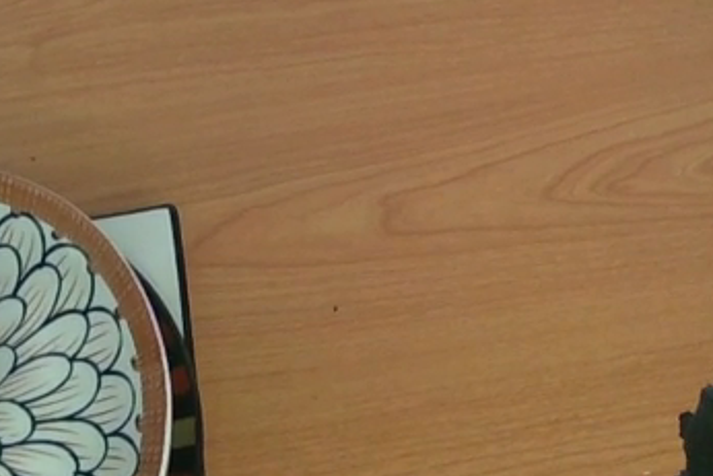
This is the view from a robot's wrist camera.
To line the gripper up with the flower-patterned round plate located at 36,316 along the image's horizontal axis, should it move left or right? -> Left.
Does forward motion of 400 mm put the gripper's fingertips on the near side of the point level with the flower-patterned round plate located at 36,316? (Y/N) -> N.
